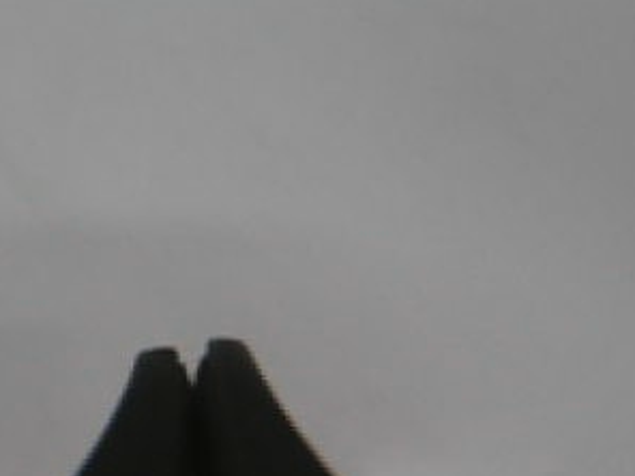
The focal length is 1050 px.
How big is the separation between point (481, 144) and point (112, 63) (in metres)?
0.069

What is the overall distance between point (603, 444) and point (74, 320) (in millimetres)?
91

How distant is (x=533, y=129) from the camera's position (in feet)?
0.629

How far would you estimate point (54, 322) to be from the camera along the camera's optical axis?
183 millimetres

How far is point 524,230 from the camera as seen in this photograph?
0.190m

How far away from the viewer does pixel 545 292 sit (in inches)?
7.41

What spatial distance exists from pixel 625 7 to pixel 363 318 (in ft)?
0.239

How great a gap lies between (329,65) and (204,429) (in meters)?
0.109

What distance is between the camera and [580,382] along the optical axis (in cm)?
18.6

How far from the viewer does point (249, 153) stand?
0.189 metres

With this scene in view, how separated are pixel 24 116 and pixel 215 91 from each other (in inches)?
1.40

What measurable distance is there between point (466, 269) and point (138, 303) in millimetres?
58

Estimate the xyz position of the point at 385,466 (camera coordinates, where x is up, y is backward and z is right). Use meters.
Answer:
(-0.038, -0.183, 0.011)

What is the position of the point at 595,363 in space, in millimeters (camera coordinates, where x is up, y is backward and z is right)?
(-21, -187, 46)

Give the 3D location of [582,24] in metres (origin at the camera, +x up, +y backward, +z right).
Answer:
(0.038, -0.193, 0.047)

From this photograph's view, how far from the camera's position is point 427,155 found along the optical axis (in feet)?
0.625

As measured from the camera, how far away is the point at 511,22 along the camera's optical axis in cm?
19.3

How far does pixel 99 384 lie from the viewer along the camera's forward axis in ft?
0.597
